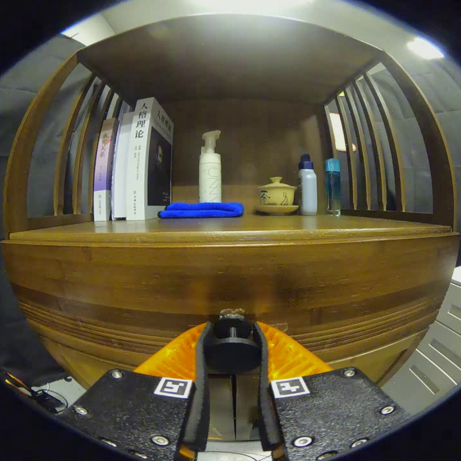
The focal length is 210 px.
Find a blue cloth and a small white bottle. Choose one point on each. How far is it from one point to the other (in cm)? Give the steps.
Blue cloth: at (179, 210), depth ≈ 35.6 cm
Small white bottle: at (210, 159), depth ≈ 37.7 cm
Offset across the image ≈ 13.0 cm
Depth offset = 37.7 - 35.6 = 2.1 cm
Total distance = √(offset across the image² + depth offset²) = √(13.0² + 2.1²) = 13.2 cm
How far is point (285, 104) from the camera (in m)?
0.449
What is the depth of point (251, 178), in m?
0.492
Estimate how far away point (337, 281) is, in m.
0.143
